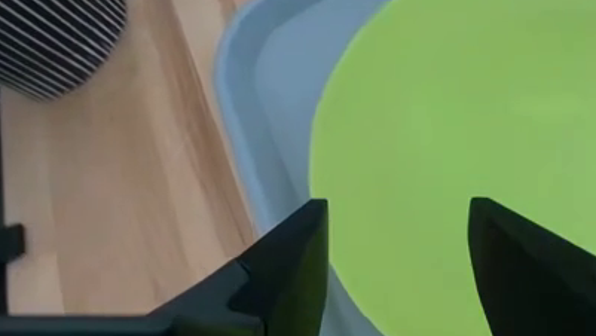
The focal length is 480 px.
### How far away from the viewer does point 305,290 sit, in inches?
3.2 in

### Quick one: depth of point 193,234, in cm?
31.2 cm

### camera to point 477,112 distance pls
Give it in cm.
25.1 cm

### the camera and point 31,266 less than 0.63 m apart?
yes

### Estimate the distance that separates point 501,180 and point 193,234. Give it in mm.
186 mm

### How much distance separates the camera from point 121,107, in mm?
382 mm

